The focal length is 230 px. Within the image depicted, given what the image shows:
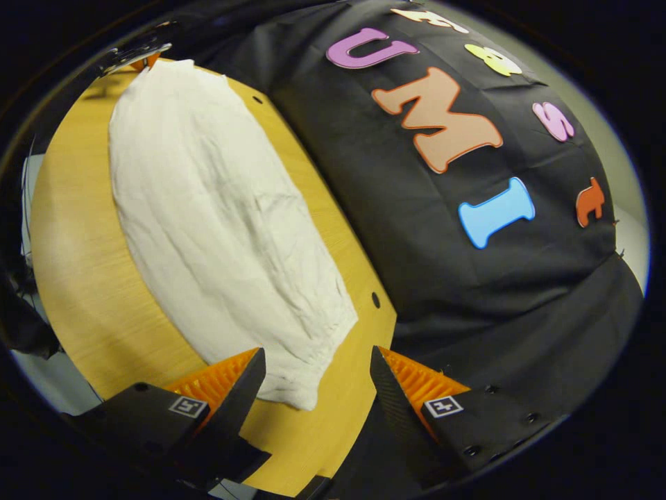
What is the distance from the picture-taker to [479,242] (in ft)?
1.861

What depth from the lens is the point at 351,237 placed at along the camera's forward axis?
660 millimetres

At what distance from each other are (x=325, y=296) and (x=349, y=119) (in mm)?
547

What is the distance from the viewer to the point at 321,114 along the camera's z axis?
1.820 feet

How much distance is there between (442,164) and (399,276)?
0.414 m

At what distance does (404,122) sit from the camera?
49.1 centimetres

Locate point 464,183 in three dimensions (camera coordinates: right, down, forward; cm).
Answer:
(37.5, -21.3, 52.1)

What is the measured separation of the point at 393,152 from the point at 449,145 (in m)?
0.164

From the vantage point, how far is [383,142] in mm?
538

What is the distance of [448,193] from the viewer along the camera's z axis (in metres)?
0.548

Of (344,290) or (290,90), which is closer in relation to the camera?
(344,290)

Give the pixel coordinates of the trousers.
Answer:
(220, 229)

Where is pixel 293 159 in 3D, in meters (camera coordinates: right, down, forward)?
(-0.101, -0.271, 0.532)

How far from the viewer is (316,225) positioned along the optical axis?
49.2 cm

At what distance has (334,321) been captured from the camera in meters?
0.360

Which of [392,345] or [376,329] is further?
[392,345]

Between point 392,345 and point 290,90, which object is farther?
point 392,345

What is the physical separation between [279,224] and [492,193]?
23.49 inches
